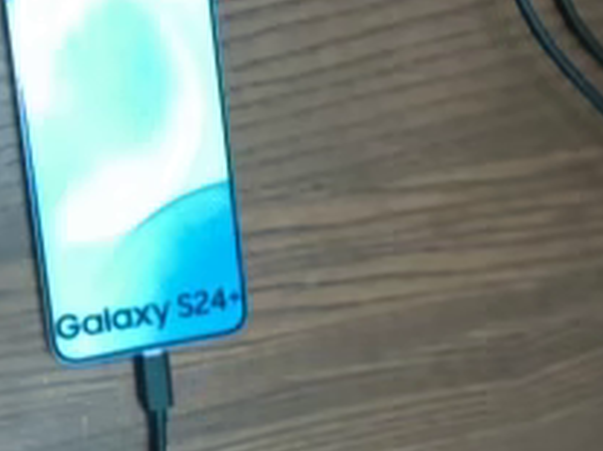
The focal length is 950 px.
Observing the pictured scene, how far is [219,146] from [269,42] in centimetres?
4.7

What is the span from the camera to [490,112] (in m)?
0.411

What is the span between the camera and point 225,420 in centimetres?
36.7

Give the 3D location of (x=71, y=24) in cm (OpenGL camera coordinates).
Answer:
(-8.0, 7.0, -31.8)

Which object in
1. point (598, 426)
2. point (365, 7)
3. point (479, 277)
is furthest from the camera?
point (598, 426)

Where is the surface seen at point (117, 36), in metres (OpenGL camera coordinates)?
(-0.065, 0.067, -0.326)

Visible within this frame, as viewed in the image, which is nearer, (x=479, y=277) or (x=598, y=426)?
(x=479, y=277)

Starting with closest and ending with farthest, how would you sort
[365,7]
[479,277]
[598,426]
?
[365,7]
[479,277]
[598,426]

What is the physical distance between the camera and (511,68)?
0.414 metres

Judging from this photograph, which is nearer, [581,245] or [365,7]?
[365,7]

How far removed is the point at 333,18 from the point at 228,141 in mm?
65

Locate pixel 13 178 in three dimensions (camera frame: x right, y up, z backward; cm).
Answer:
(-10.1, 1.6, -32.1)

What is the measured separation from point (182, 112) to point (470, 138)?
130mm

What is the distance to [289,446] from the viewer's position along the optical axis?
380 millimetres

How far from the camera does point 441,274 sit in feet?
1.333

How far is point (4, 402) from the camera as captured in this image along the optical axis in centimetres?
32.6

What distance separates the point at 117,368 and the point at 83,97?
100mm

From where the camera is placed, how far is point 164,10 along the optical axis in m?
0.333

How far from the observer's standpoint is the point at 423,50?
15.53 inches

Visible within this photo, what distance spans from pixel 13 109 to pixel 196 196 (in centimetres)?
7.3

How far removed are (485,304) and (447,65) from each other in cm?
10.1

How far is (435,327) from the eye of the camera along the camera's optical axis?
0.407m
